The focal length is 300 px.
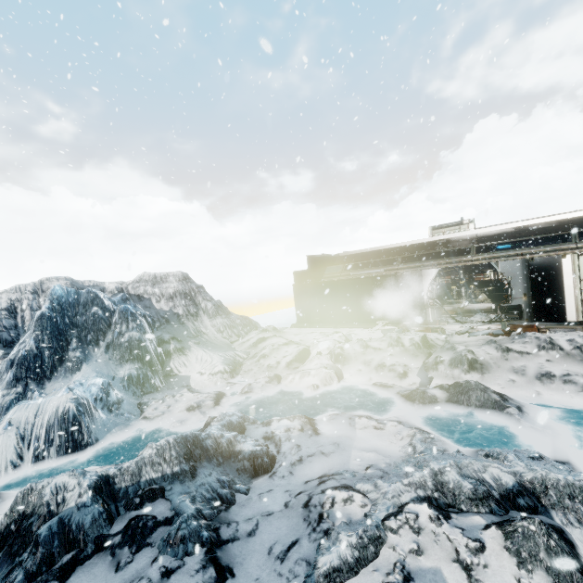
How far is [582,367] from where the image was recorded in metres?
8.90

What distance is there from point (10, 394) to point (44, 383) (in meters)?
0.98

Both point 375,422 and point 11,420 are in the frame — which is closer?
point 375,422

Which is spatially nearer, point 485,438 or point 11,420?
point 485,438

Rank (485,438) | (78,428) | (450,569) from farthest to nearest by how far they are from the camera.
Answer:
(78,428) → (485,438) → (450,569)

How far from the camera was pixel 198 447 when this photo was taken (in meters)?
6.47

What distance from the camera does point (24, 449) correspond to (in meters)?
8.25

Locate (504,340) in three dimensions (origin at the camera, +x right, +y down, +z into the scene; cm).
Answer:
(815, 190, 1136)

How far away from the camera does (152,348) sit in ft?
47.9

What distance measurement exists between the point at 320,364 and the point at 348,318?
6.37m

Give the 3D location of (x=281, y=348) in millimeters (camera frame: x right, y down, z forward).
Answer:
(-513, 2824, 14644)

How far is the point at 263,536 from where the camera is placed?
15.7 ft

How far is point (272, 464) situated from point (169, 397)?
634cm

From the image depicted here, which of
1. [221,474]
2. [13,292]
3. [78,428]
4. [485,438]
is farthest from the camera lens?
[13,292]

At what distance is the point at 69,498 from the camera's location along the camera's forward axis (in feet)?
16.5

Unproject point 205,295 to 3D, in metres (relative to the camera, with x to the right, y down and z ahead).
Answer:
(-5.88, 0.29, 20.19)

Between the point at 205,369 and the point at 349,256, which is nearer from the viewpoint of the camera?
the point at 205,369

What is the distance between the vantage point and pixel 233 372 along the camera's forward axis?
13649 mm

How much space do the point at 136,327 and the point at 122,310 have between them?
4.60 ft

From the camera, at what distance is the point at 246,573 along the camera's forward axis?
13.7ft

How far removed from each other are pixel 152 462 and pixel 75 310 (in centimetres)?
1244

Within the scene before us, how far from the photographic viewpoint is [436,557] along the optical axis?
3963 mm

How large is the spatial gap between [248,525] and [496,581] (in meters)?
3.50
